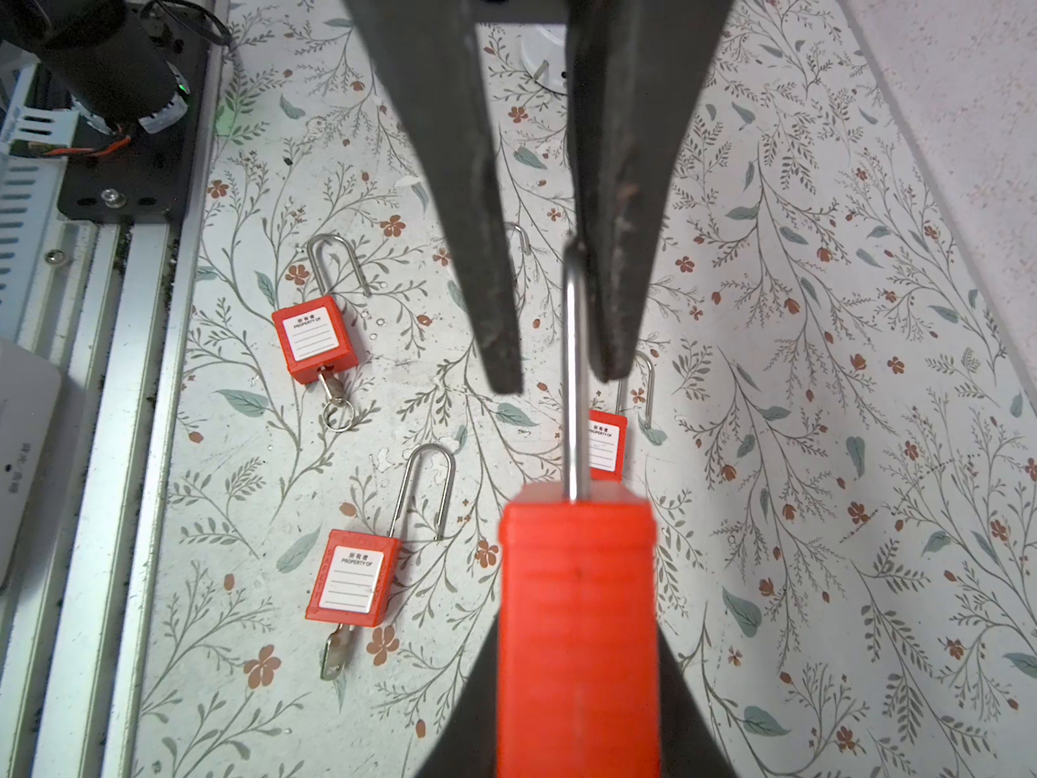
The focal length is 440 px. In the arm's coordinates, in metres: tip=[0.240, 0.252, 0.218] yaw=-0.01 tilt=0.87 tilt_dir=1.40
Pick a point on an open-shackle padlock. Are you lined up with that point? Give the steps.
Open-shackle padlock: pixel (359, 557)
Spot straight below the gripper: (573, 625)
Error right in the image ≈ -0.090 m
Error up in the image ≈ 0.015 m
Image right, in the arm's axes = (cos(yaw), sin(yaw)) = (cos(-0.01), sin(-0.01)) = (1.000, -0.010)
Image up, in the arm's axes = (-sin(yaw), cos(yaw)) = (0.010, 1.000)
Move = error right * image right + error up * image up = -0.090 * (1.000, -0.010) + 0.015 * (0.010, 1.000) = (-0.090, 0.016) m
New position = tip + move = (0.240, 0.252) + (-0.090, 0.016) = (0.150, 0.268) m
Length of the move = sqrt((-0.090)^2 + 0.016^2) = 0.091 m
Lined up (within 0.02 m)? 0.091 >= 0.02, so no
